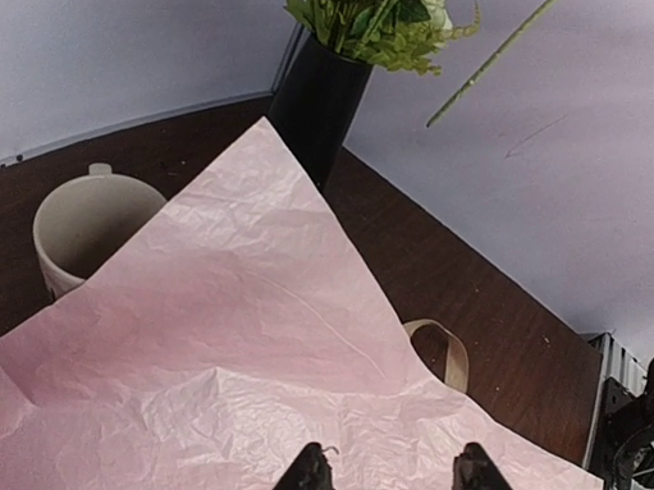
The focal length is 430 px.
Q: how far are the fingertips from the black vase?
35.6 cm
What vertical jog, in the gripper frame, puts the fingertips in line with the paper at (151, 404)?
13.5 cm down
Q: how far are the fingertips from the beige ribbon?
36.4 cm
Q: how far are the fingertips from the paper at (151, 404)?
25.6 cm
